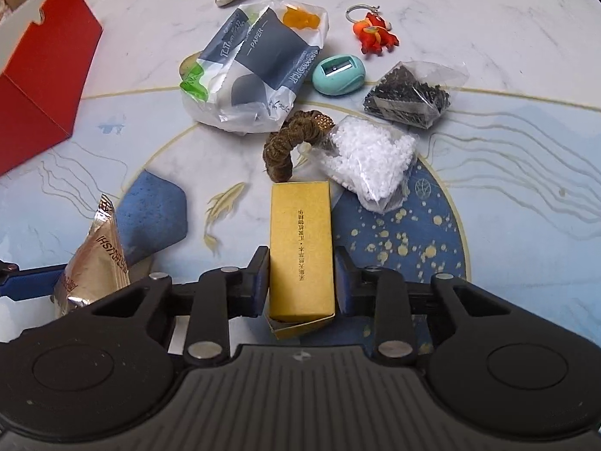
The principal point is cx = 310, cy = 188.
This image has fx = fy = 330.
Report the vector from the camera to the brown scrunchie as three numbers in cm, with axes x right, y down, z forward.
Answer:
0.5, -2.7, 17.2
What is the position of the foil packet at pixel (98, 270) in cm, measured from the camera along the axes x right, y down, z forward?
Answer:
-10.9, 5.0, 14.6
